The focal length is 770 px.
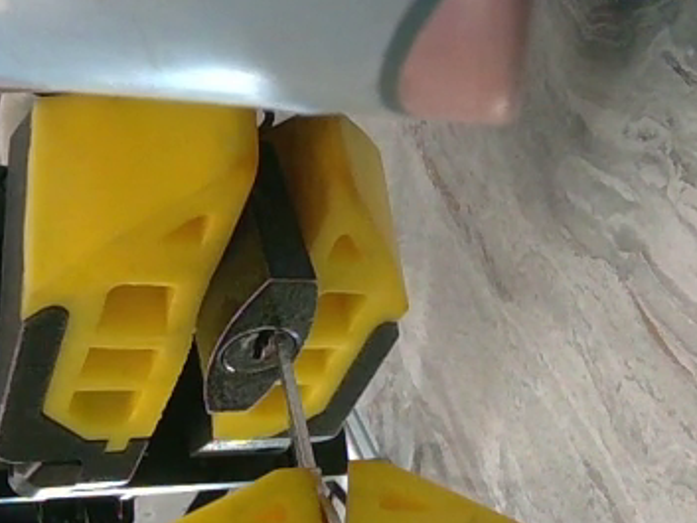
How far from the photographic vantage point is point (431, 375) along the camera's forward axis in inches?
14.46

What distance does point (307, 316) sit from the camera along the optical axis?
0.108 m

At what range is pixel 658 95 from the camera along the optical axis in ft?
0.524

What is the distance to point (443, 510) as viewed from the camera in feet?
0.260

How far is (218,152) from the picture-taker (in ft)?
0.327

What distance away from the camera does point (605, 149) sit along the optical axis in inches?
7.25

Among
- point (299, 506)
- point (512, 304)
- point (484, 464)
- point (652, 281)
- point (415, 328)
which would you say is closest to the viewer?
point (299, 506)

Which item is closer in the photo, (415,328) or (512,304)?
(512,304)

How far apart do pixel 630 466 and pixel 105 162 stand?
0.149 metres

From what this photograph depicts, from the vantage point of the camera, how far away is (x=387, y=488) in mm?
85

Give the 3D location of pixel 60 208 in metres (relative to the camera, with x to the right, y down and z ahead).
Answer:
(-0.039, -0.007, 0.103)

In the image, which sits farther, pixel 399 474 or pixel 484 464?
pixel 484 464

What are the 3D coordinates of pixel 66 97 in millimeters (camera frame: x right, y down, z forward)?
(-41, -24, 109)

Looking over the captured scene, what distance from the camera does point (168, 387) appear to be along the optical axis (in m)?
0.125

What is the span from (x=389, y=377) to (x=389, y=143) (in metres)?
0.146

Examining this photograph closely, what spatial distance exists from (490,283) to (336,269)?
0.538ft

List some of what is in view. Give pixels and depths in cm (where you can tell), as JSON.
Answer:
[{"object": "padlock", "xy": [261, 334], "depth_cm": 10.9}, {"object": "key", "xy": [303, 437]}]

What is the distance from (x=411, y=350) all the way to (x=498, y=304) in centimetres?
13.8
